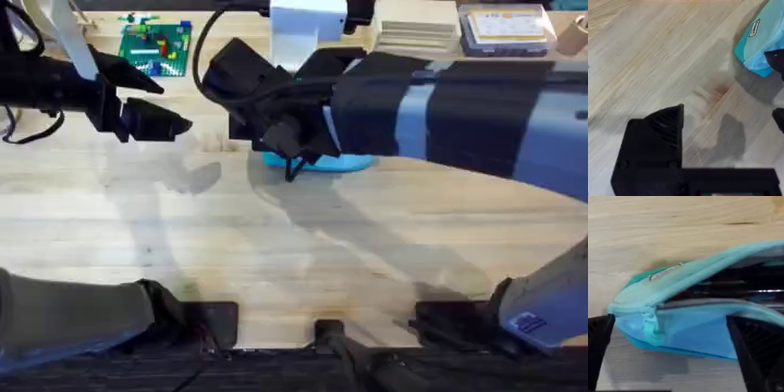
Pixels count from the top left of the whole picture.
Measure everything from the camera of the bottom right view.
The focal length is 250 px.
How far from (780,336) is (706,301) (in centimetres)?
6.6

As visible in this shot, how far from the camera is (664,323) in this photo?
0.662ft

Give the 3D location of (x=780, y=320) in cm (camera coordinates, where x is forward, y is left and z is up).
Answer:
(19.3, -7.1, -2.0)

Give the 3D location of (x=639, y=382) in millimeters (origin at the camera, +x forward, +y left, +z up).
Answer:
(266, 51, -95)

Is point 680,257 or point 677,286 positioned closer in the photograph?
point 677,286

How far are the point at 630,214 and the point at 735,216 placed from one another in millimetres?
112

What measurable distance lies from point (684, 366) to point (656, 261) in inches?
4.61

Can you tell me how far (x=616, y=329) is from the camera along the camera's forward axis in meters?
0.265

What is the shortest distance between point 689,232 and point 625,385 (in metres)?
0.180

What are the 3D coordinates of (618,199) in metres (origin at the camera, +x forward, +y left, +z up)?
(0.269, 0.073, 0.102)

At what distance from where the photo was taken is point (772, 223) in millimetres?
271

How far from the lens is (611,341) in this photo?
0.267 metres

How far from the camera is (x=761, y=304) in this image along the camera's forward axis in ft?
0.769

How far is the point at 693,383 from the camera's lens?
267 mm

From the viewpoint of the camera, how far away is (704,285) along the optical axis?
0.234 meters

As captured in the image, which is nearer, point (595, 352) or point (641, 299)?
point (595, 352)

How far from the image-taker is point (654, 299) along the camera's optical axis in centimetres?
19.7

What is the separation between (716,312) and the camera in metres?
0.194

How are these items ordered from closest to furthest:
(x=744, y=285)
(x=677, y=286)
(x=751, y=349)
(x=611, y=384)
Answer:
(x=751, y=349)
(x=677, y=286)
(x=744, y=285)
(x=611, y=384)

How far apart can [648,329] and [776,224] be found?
0.175 metres

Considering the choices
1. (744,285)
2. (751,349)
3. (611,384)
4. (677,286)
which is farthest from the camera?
(611,384)

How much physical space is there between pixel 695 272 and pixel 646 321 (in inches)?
2.23

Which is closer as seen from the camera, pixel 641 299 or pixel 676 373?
pixel 641 299
